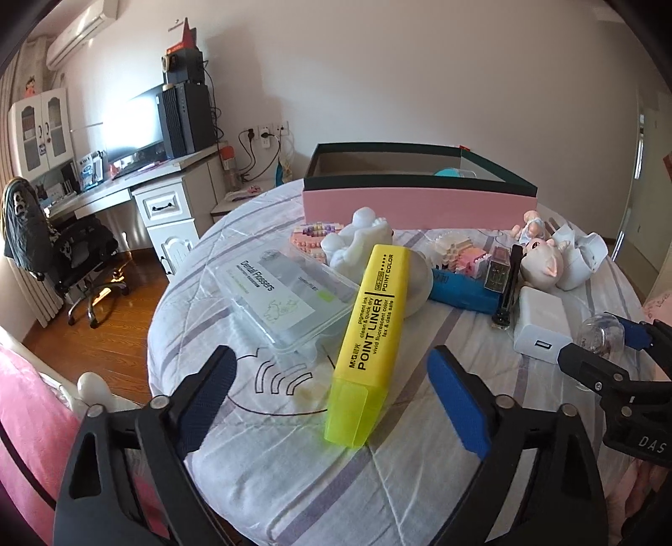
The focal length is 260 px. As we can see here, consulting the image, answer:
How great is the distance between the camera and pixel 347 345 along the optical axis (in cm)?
10.4

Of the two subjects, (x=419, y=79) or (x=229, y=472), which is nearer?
(x=229, y=472)

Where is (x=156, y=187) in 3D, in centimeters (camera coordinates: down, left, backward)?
(-38.4, 74.5, -88.5)

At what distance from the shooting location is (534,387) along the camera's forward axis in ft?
0.341

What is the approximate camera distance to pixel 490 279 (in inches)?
5.94

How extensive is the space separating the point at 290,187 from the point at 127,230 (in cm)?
204.7

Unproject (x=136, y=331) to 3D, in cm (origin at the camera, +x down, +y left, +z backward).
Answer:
(30.6, 107.1, -111.4)

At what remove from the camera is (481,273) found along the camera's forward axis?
0.585 ft

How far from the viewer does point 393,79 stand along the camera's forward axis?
1.083m

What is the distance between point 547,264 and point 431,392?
132 mm

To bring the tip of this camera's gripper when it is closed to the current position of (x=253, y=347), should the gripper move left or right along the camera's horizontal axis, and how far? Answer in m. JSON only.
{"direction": "left", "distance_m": 0.046}

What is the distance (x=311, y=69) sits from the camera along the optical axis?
3.474 feet

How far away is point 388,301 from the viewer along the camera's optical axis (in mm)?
118

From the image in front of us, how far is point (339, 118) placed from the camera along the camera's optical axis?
1229 millimetres

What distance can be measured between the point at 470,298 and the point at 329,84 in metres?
1.420

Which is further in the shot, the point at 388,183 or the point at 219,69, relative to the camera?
the point at 219,69

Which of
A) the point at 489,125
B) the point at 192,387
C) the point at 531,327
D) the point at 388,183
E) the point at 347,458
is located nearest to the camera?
the point at 192,387

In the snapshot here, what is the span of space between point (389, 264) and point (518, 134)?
6.136 feet

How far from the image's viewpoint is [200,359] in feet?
0.457

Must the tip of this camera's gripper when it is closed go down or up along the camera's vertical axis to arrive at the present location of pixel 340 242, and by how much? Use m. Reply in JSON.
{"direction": "up", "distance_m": 0.055}

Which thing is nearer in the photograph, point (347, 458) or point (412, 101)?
point (347, 458)

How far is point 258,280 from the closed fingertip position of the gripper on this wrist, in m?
0.056

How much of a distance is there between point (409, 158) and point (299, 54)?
1.167 metres

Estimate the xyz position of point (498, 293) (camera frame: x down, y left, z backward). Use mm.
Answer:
(12, -116, -150)

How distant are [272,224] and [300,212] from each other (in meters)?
0.043

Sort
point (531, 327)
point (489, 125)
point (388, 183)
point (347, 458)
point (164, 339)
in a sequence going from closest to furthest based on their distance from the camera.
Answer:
point (347, 458) < point (531, 327) < point (164, 339) < point (388, 183) < point (489, 125)

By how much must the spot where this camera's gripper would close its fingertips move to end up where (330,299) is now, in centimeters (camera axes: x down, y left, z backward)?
(-2.3, 0.0, -0.6)
